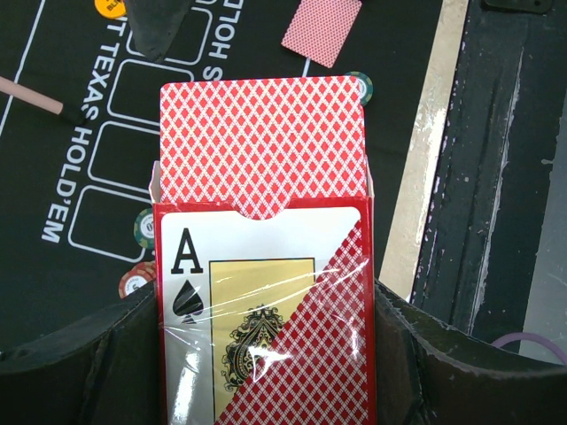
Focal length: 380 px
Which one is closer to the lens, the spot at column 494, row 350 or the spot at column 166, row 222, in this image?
the spot at column 494, row 350
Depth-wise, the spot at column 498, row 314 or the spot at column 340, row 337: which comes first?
the spot at column 340, row 337
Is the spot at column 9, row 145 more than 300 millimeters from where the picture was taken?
yes
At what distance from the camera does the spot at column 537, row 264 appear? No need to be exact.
374 millimeters
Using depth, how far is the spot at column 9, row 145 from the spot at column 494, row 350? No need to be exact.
543 millimeters
